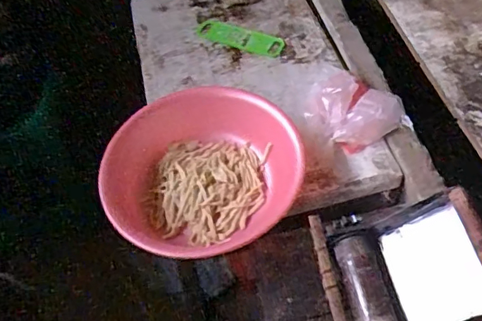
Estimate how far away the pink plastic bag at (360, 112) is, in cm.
123.7
